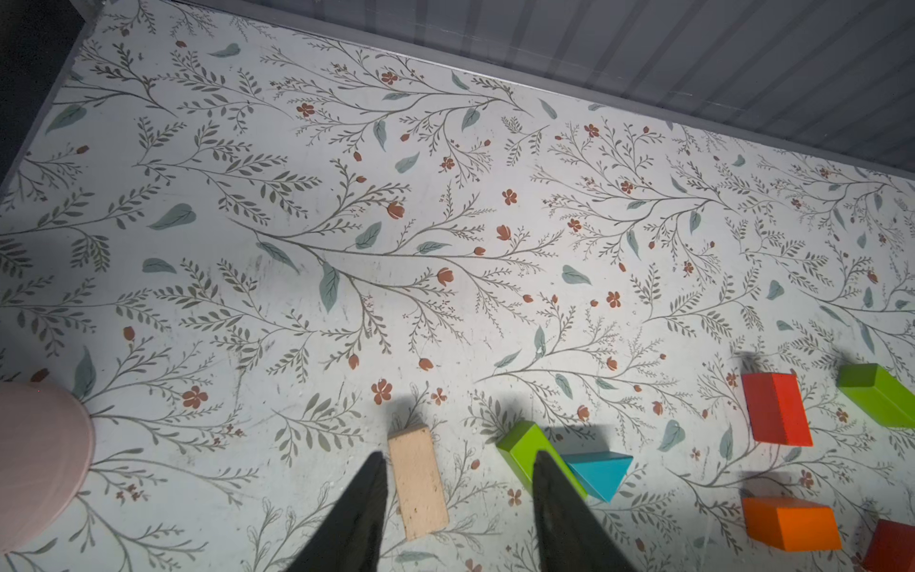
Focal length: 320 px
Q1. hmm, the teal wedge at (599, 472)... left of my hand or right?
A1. right

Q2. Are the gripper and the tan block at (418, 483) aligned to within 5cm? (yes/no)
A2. no

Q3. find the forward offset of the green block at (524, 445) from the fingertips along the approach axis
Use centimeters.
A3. 9.5cm

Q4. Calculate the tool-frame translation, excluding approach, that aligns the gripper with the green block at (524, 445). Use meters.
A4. right by 0.048m; down by 0.112m

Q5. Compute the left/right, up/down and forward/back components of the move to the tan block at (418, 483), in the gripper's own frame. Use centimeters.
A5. left by 2.6cm; down by 11.6cm; forward by 7.1cm

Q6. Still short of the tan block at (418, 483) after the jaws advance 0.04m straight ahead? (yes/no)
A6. yes

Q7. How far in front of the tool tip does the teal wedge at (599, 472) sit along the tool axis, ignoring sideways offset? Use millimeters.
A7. 91mm

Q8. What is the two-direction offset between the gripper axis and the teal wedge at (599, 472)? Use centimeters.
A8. right by 10.5cm; down by 13.4cm

